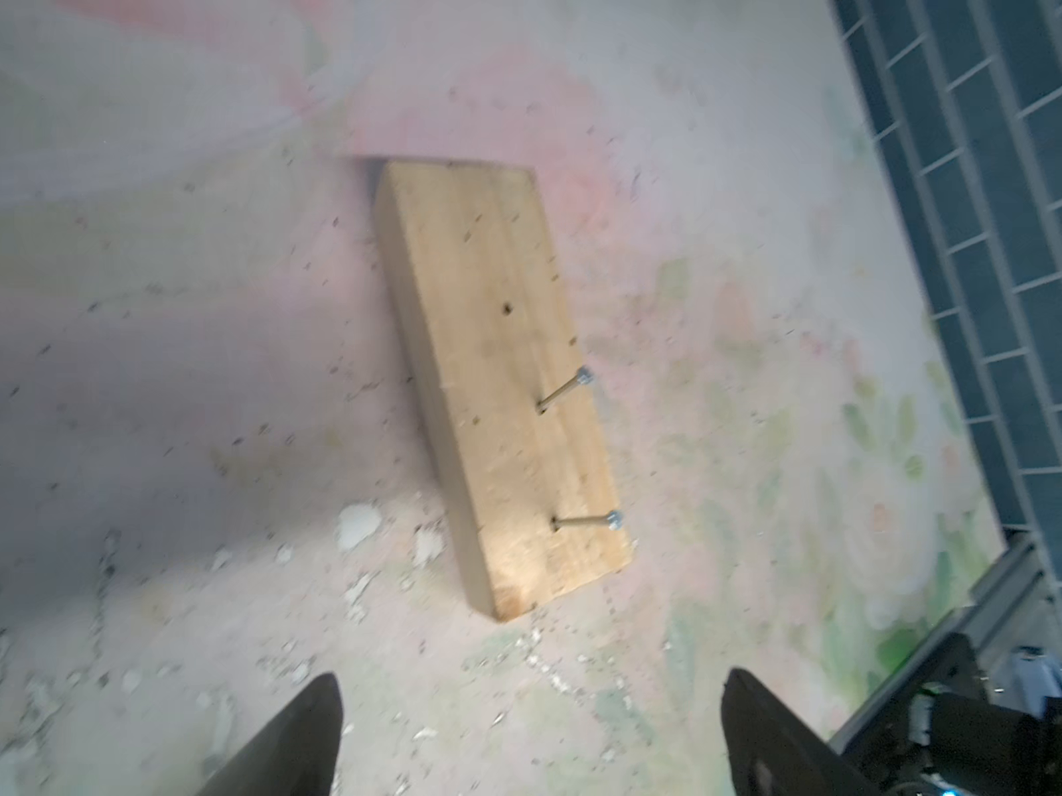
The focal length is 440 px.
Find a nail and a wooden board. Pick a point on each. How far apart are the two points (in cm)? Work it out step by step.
Nail: pixel (582, 377), depth ≈ 21.4 cm
Wooden board: pixel (462, 230), depth ≈ 21.4 cm
Gap in the image plane ≈ 8.8 cm
Depth gap = 21.4 - 21.4 = 0.0 cm
Straight-line distance = √(gap in the image plane² + depth gap²) = √(8.8² + 0.0²) = 8.8 cm
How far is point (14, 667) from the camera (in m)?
0.156
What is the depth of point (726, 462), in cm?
32.2
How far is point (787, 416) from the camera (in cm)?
36.0
